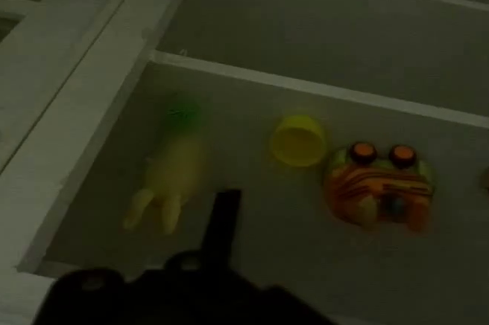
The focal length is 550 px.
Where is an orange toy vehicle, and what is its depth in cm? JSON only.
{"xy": [378, 185], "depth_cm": 57.5}
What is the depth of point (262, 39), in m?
0.863
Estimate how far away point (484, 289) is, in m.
0.742
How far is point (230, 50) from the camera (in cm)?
88.2
